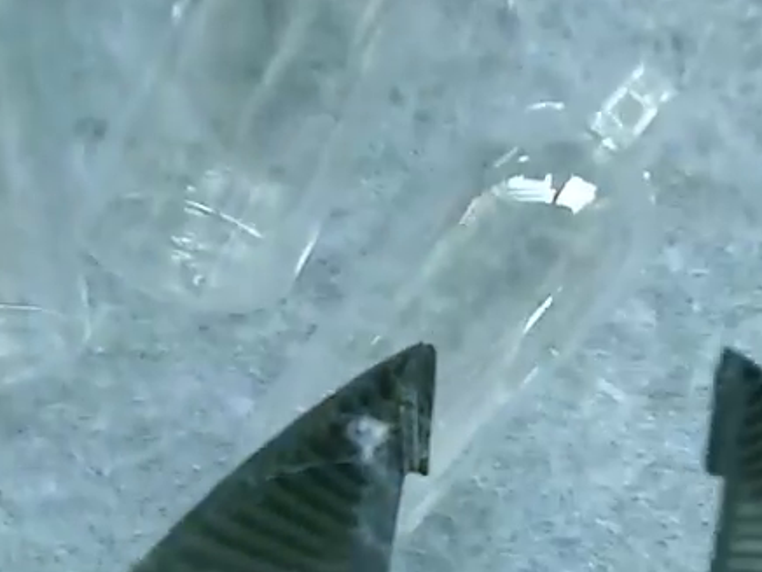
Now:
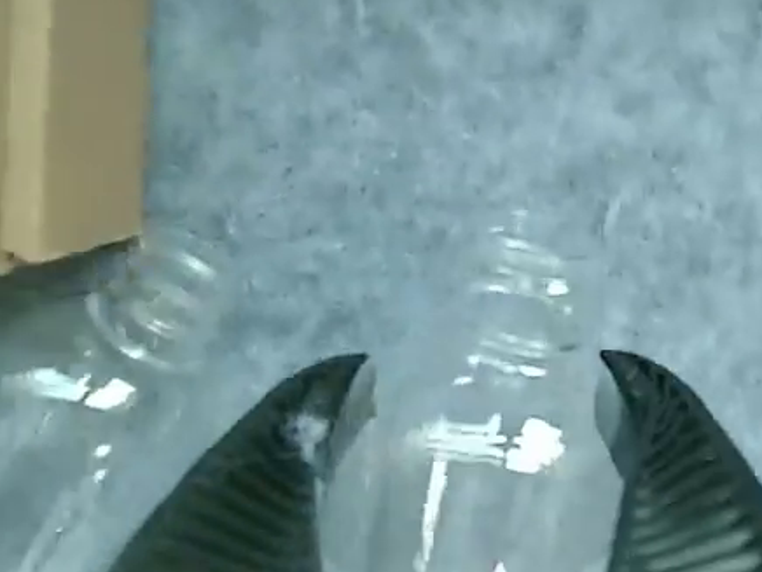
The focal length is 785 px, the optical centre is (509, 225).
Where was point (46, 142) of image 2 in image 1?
out of view
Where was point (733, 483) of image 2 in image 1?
on the gripper
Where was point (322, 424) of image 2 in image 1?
on the gripper
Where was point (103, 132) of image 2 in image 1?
out of view
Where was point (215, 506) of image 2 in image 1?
on the gripper
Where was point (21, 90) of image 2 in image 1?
out of view
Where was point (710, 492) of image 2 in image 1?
on the gripper
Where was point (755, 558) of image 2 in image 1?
on the gripper
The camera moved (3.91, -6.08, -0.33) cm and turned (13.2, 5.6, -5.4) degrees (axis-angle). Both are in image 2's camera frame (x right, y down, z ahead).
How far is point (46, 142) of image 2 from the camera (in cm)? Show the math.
Match in image 1: out of view, so can't triangulate
Depth by eye ≈ 11.6 cm
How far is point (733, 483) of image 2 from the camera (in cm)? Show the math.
Match in image 1: it moves with the camera, so can't triangulate
Depth by eye ≈ 9.3 cm
